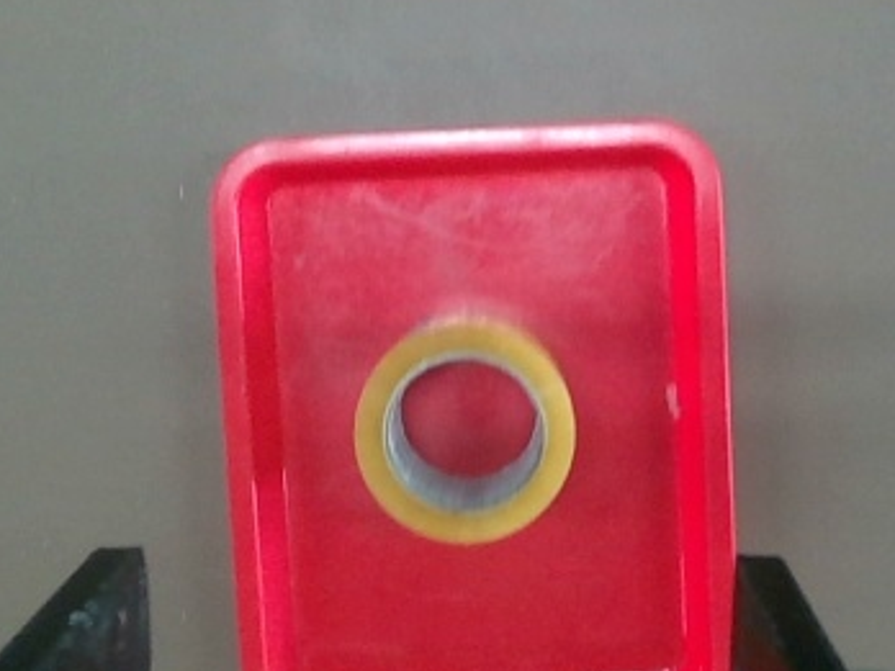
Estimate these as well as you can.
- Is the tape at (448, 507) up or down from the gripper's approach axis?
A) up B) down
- B
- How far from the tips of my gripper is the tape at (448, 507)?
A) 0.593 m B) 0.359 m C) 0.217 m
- B
